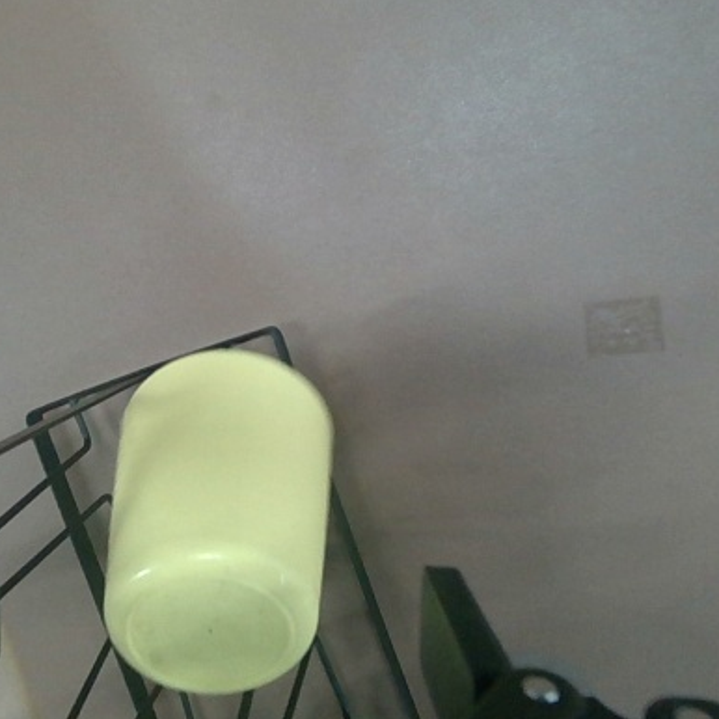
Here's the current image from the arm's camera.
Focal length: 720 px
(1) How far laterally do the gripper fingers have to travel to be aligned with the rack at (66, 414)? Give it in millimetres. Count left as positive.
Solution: +79
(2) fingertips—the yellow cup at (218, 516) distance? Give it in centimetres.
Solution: 1.6
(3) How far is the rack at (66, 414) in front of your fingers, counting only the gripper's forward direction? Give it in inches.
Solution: 6.7
